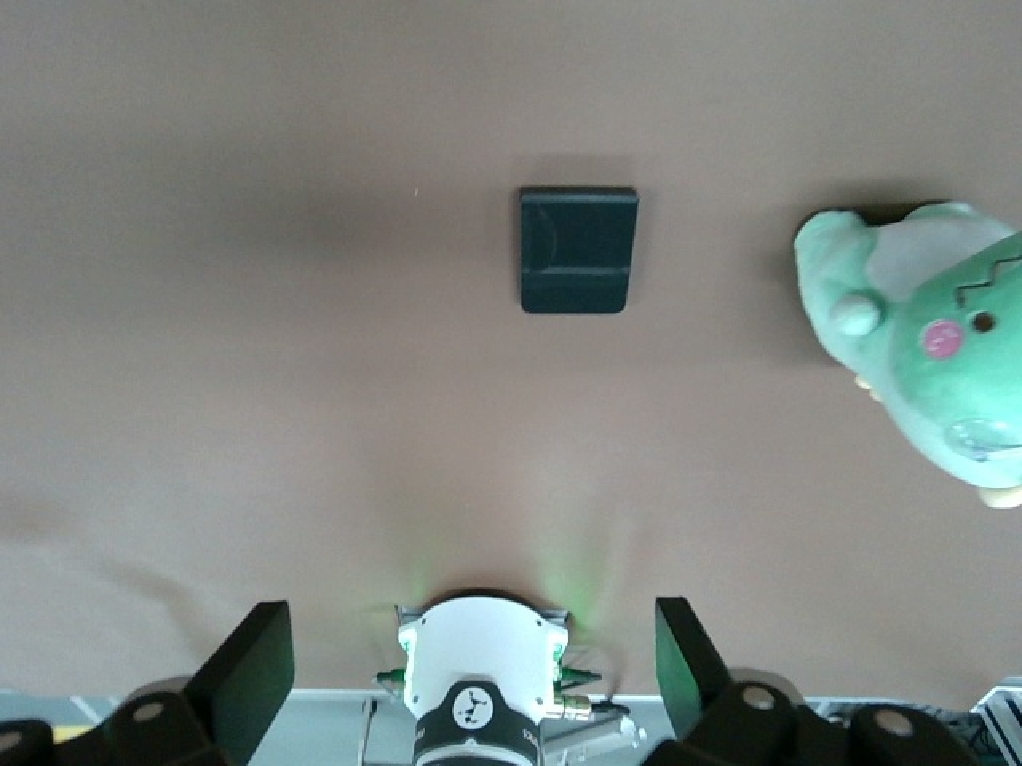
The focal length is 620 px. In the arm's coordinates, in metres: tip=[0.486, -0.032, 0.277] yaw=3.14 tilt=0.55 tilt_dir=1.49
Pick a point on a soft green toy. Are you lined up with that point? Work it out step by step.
Soft green toy: at (936, 342)
Going straight down, the gripper lands at: (512, 205)
Error right in the picture ≈ 0.196 m
Error up in the picture ≈ -0.008 m
Picture right, in the arm's axes = (cos(yaw), sin(yaw)) = (cos(3.14), sin(3.14)) = (-1.000, 0.002)
Picture up, in the arm's axes = (-sin(yaw), cos(yaw)) = (-0.002, -1.000)
Move = error right × picture right + error up × picture up = 0.196 × (-1.000, 0.002) + (-0.008) × (-0.002, -1.000) = (-0.196, 0.008) m
Target = tip + move = (0.486, -0.032) + (-0.196, 0.008) = (0.290, -0.024) m
Distance to move = √((-0.196)² + 0.008²) = 0.196 m
Lined up (within 0.02 m)? 0.196 ≥ 0.02, so no
